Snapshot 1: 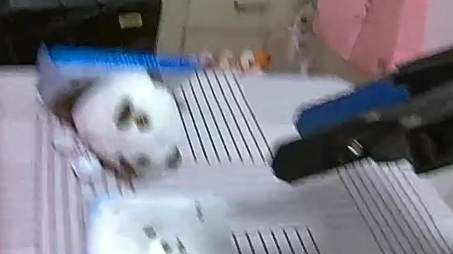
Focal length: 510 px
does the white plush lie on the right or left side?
Left.
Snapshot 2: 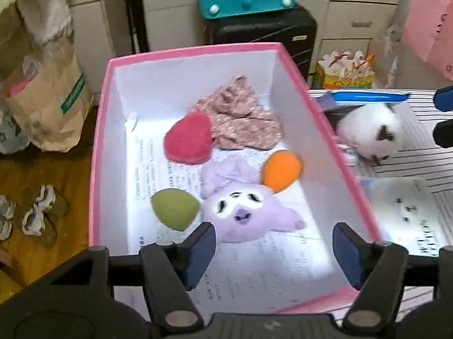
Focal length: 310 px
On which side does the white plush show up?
Right.
